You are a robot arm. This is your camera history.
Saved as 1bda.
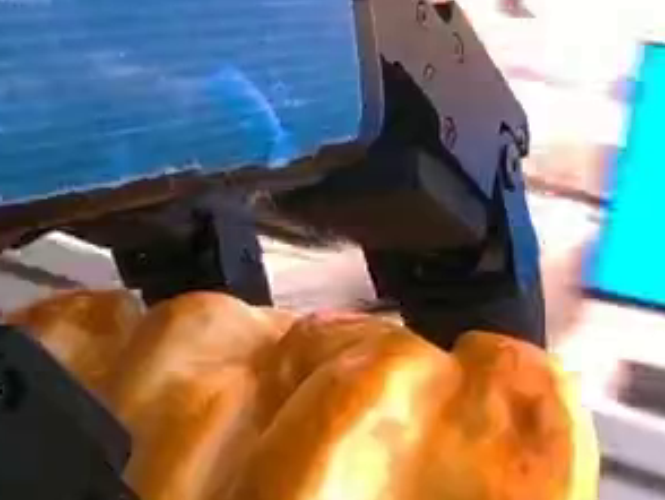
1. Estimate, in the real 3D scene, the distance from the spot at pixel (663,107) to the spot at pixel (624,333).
roughly 0.33 meters
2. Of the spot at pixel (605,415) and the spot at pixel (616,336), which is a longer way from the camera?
the spot at pixel (616,336)
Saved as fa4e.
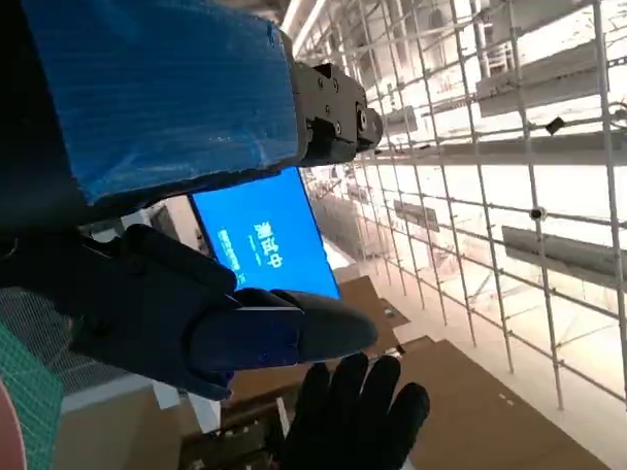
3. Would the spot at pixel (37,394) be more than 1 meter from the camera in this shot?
nope
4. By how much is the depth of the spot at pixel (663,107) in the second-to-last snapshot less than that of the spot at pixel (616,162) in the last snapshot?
1.03 meters
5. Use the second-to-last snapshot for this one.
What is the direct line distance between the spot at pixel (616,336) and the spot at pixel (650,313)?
roughly 0.06 meters
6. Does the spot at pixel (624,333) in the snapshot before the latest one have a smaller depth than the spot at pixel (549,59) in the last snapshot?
yep
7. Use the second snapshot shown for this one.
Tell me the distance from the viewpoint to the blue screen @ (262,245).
roughly 1.33 meters
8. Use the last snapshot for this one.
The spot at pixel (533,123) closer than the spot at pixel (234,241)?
nope
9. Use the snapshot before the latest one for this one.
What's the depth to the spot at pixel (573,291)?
roughly 1.32 meters
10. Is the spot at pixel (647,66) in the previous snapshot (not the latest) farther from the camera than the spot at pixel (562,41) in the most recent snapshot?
nope
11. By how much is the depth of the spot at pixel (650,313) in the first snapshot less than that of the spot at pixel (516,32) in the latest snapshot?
1.48 meters
